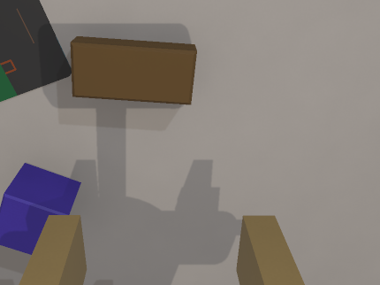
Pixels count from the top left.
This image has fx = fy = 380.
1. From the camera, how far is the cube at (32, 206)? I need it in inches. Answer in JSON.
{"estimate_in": 7.2}
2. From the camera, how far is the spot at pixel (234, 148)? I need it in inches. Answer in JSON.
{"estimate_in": 8.4}
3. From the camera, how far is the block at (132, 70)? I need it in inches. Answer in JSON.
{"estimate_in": 6.8}
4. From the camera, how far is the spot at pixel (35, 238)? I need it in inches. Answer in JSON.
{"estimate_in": 7.5}
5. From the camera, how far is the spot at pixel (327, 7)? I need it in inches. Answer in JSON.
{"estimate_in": 7.3}
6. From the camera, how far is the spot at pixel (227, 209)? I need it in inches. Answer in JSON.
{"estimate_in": 9.1}
